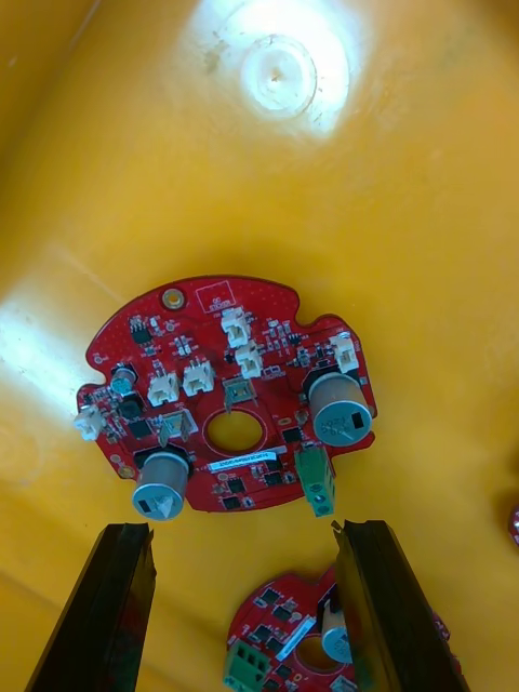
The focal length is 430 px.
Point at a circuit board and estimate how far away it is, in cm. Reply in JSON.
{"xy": [167, 366], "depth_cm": 12.8}
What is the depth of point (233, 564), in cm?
16.7
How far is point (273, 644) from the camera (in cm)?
17.3
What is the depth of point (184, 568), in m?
0.169
